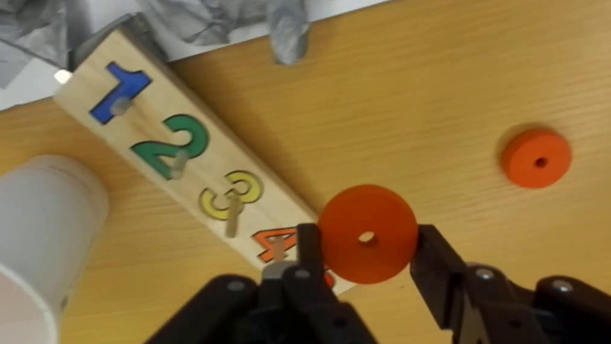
- Could you work out the distance between the orange disc near 372,208 and the spot at pixel 541,97? No need to be exact.
- 0.15 m
- Looking at this photo, what's the depth of the orange disc near 372,208? No need to be exact.
- 0.16 m
- depth from camera for the white cup near 30,219
No need to be exact.
- 0.21 m
- Q: distance between the spot at pixel 9,131 and the white cup near 30,219? No need to be exact.
- 0.08 m
